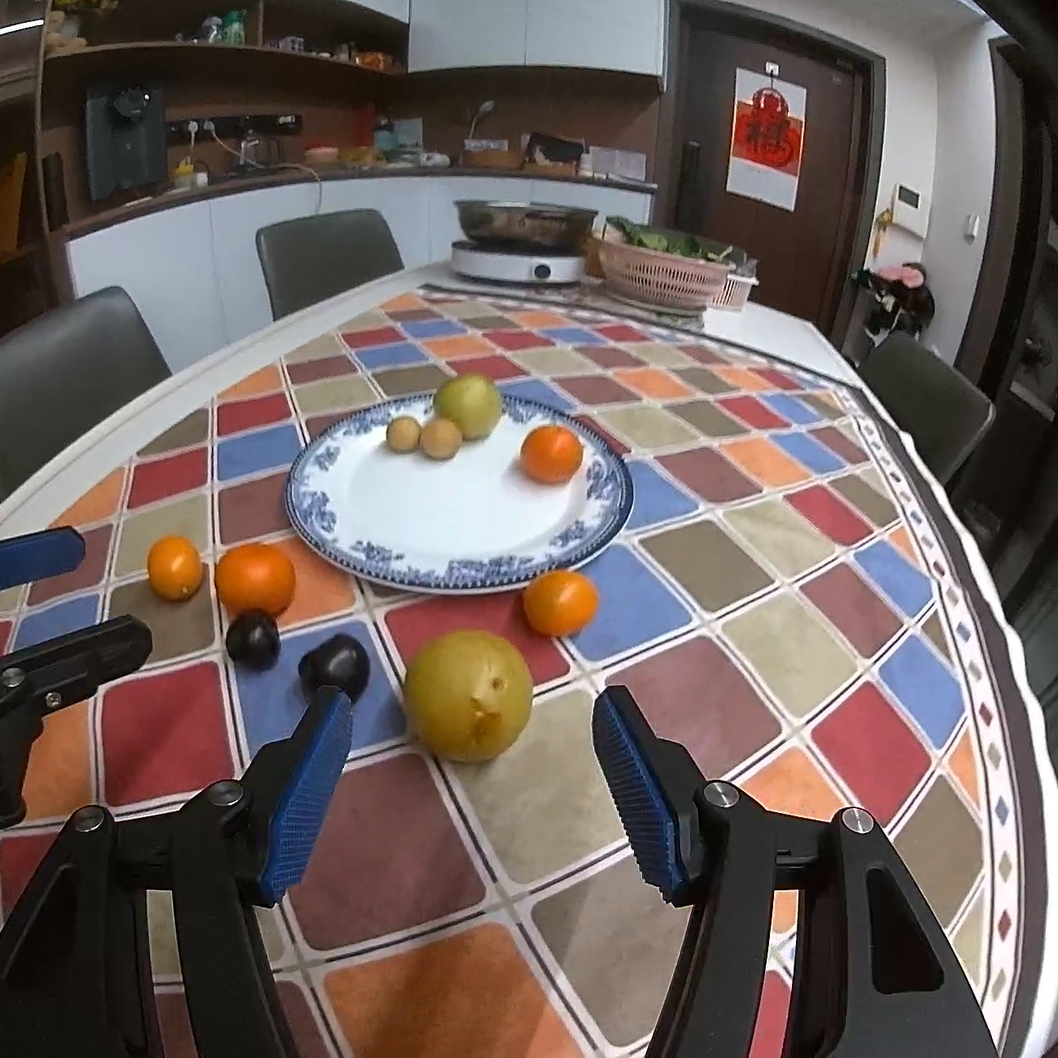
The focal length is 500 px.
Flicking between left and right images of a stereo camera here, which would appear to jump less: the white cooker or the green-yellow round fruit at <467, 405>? the white cooker
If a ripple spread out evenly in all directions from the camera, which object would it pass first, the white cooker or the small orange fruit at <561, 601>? the small orange fruit
